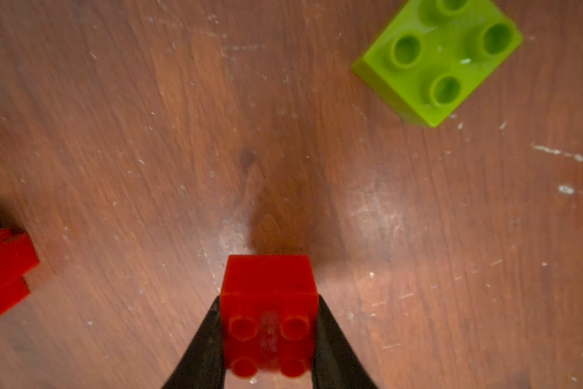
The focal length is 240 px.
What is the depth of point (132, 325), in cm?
13.8
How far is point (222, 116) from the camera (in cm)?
10.5
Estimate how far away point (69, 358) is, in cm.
15.1
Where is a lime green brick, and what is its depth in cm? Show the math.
Pixel: (449, 37)
Edges: (399, 11), (476, 86)
Apparent size = √((476 − 399)² + (86 − 11)²) = 107 px
Actual size ≈ 3.2 cm
Distance from the camera = focal length × actual size / apparent size = 240 × 3.2 / 107 = 7.2 cm
